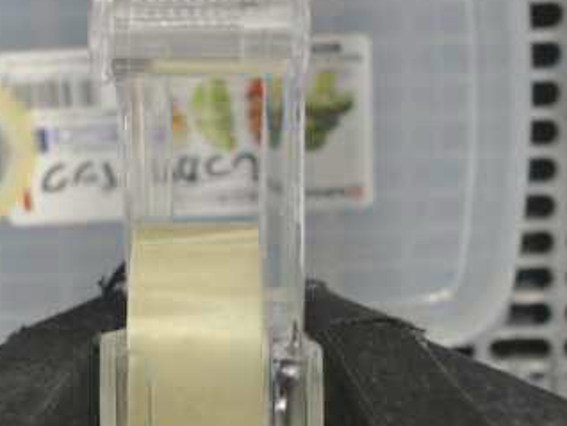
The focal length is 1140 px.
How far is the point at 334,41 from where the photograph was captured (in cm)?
34.5

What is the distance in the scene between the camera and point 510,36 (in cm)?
34.6

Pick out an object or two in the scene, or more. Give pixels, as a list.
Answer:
- tape dispenser [200,382]

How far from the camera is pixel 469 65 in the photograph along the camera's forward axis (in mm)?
349

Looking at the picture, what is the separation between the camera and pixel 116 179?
0.352 meters

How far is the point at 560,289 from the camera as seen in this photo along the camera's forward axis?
1.436 ft

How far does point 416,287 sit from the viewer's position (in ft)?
1.195

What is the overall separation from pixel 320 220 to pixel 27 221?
92mm

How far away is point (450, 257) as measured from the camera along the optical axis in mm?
362

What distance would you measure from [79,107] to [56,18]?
2.7 cm

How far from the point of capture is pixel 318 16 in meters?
0.344

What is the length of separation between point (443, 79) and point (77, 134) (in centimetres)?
11.3

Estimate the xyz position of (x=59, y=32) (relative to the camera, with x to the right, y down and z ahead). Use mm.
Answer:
(-67, -54, 342)

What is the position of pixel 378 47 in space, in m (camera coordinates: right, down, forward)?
(0.029, -0.050, 0.346)
